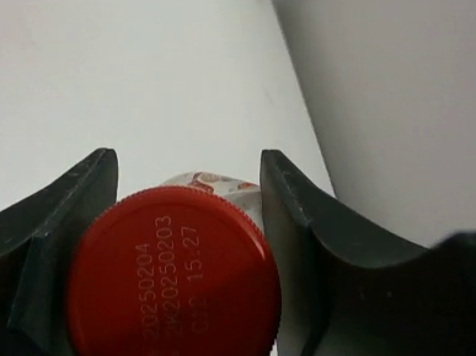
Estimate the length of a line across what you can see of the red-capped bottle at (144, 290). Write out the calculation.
Actual span ≈ 4.0 cm
Endpoints: (65, 290), (279, 290)
Span in pixels = 279 − 65 = 214 px
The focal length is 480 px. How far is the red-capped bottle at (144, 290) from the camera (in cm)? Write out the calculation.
Depth = focal length × actual span ÷ span in pixels = 480 × 4.0 ÷ 214 = 9.0 cm
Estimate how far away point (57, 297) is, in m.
0.089
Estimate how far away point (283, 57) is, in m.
0.966
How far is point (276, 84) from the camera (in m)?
0.910
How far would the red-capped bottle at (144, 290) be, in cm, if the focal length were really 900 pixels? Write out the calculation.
Depth = focal length × actual span ÷ span in pixels = 900 × 4.0 ÷ 214 = 16.8 cm
